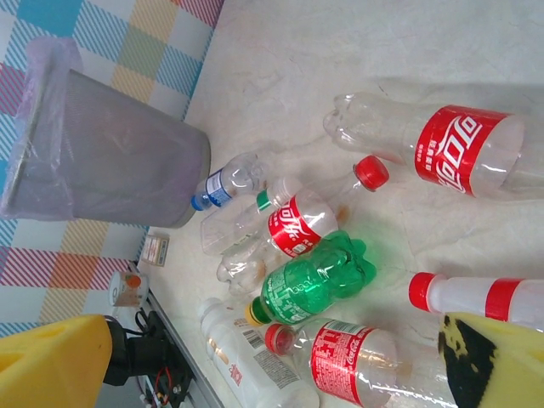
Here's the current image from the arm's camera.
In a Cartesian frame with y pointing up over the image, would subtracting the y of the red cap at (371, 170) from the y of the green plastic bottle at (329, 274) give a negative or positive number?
Negative.
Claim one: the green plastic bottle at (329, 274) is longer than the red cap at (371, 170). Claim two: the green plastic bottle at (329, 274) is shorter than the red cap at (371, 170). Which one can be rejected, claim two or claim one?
Claim two.
